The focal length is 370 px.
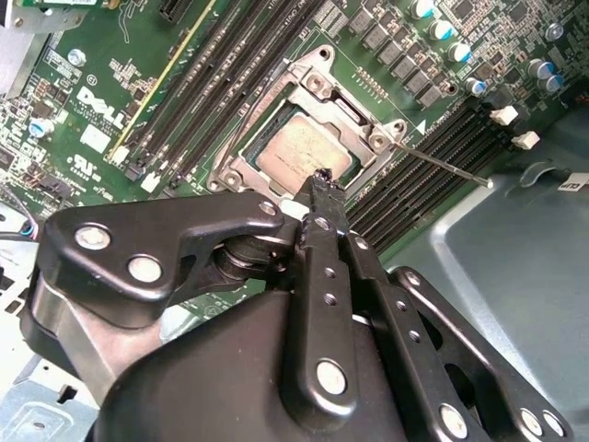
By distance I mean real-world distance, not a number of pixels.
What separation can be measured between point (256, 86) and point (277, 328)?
0.14 metres

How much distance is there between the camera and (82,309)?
0.07 meters

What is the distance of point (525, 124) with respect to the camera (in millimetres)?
183

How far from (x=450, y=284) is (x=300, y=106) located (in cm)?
12.3

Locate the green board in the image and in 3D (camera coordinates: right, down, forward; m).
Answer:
(102,102), at (-0.101, -0.062, 0.192)

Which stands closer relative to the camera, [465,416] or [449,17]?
[465,416]

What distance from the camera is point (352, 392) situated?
2.54 inches

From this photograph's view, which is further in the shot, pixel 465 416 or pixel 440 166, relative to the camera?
pixel 440 166

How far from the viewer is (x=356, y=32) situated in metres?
0.17

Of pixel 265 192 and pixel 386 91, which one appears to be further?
pixel 265 192

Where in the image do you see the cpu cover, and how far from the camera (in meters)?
[317,82], 0.183 meters

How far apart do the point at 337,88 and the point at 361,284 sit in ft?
0.38

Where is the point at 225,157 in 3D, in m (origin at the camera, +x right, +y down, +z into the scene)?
(-0.039, -0.035, 0.206)

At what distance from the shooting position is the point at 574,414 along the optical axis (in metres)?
0.12

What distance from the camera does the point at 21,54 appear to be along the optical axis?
0.554 feet

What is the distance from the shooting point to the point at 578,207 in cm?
16.4

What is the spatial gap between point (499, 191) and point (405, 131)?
67mm

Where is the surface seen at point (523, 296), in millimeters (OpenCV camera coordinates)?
(103, 34, 161)

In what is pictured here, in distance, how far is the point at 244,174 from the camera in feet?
0.67
